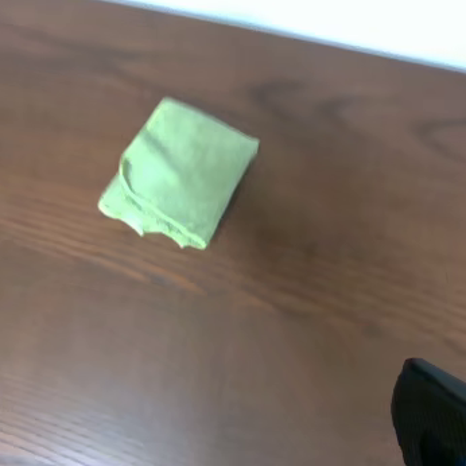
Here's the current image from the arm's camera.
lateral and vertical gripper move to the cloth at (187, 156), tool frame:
0.2 cm to the left, then 6.5 cm down.
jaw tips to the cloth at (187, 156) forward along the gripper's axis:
36.6 cm.
